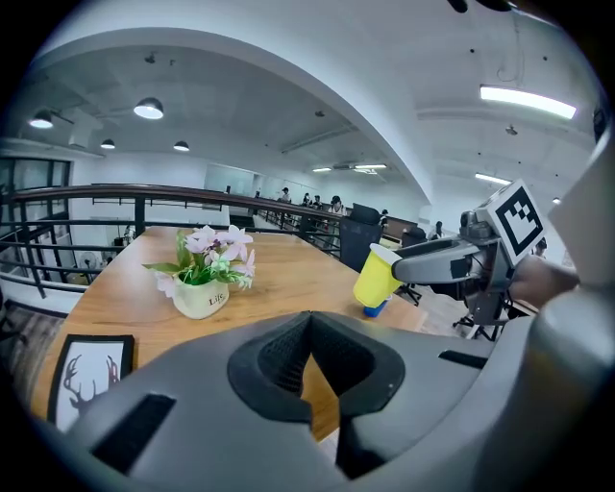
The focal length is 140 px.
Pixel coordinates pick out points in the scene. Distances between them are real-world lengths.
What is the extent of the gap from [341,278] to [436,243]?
1.517 feet

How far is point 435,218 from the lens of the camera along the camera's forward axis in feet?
12.55

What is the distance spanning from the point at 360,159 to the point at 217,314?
6166 mm

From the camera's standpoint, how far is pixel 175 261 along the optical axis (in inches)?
15.46

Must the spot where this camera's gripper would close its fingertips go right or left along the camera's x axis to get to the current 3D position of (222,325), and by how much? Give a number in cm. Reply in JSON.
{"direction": "left", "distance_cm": 18.5}

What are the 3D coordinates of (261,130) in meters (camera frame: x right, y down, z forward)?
(-1.580, -3.852, 4.077)

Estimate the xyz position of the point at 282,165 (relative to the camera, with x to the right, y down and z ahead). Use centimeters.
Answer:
(-106.5, -326.2, 562.2)

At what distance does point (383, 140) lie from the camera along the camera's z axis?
1.63 metres

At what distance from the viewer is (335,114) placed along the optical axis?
2.84 metres

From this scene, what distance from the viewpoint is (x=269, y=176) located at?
17.861 feet

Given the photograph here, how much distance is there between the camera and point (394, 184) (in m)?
4.79

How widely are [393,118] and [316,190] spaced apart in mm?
4332

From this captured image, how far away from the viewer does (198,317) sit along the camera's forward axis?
0.24m

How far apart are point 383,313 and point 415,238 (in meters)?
2.37

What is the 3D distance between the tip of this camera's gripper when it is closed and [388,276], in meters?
0.10

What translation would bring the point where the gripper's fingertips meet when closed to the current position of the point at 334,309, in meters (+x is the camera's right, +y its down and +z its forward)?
(0.069, 0.140, 0.287)

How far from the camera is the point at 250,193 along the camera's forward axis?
548.5 cm

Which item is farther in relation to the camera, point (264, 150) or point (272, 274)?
point (264, 150)

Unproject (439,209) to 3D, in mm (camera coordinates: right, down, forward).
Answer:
(4252, -1088, 3709)

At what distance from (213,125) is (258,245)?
18.258ft

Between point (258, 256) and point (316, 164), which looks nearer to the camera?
point (258, 256)

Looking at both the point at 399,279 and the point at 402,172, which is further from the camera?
the point at 402,172

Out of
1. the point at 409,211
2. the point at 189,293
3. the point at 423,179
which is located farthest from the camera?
the point at 409,211

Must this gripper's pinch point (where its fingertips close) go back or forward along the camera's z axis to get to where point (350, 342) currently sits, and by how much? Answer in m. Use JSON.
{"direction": "back", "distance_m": 0.042}

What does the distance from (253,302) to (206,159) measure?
19.812 ft

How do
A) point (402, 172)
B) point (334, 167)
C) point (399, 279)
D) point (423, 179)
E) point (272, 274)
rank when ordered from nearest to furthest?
point (399, 279), point (272, 274), point (402, 172), point (423, 179), point (334, 167)

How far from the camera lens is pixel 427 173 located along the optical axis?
301.4 cm
